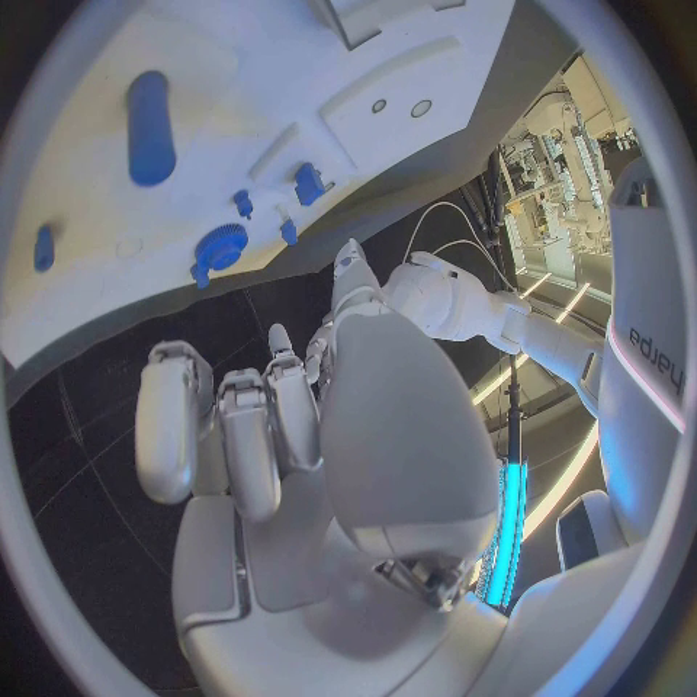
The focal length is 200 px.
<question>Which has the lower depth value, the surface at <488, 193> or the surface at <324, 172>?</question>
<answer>The surface at <324, 172></answer>
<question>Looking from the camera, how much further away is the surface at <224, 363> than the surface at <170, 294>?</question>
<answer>About 555 millimeters</answer>
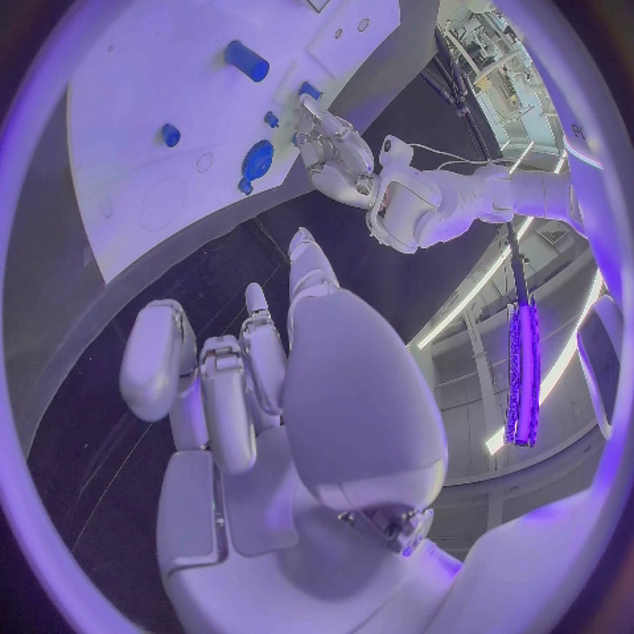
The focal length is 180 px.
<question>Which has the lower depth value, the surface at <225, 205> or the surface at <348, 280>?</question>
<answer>The surface at <225, 205></answer>
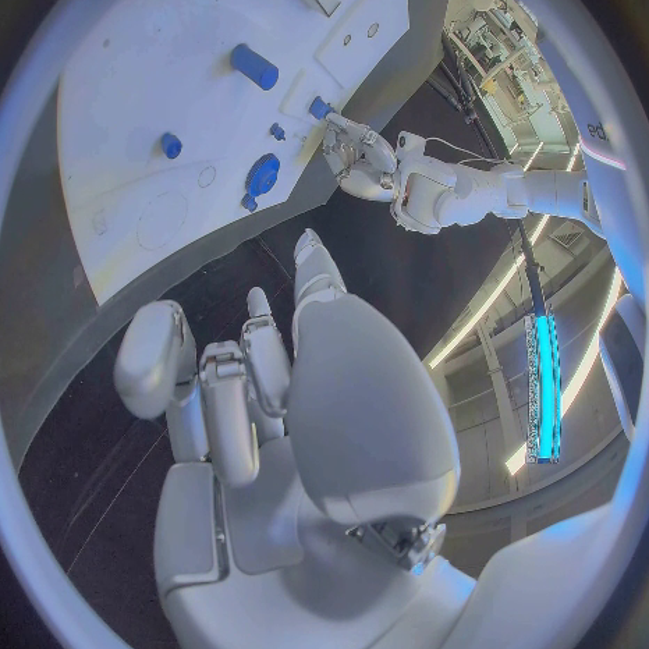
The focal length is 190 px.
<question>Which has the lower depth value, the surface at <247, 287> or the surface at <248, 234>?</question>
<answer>The surface at <248, 234></answer>
